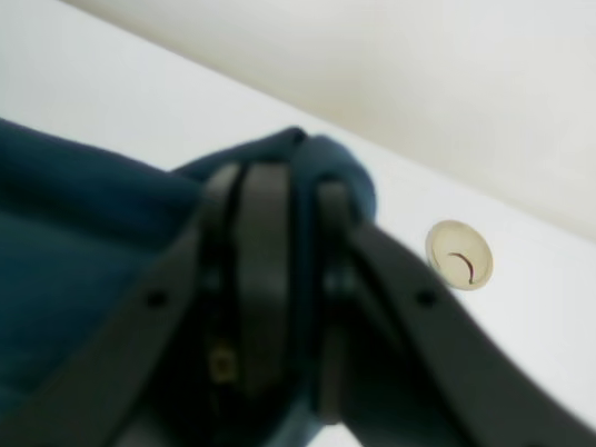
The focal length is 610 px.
Distance of pixel [534, 92] from camera < 350 millimetres?
1. Yes 2. No
-> 2
How far away does pixel [554, 306] sit from the point where this was shot?
1. 264 millimetres 2. 552 millimetres
-> 2
In this picture, how far from the camera is pixel [426, 365]?
1. 104 millimetres 2. 72 millimetres
-> 2
Please report the distance between the lens and pixel [416, 345].
1. 75 millimetres 2. 153 millimetres
-> 1
what is distance between pixel [554, 306] and pixel [416, 345]
1. 528 millimetres 2. 1395 millimetres 3. 858 millimetres
-> 1
Guess how far pixel [492, 303] is from the lens.
1. 361 millimetres 2. 245 millimetres 3. 532 millimetres
-> 3
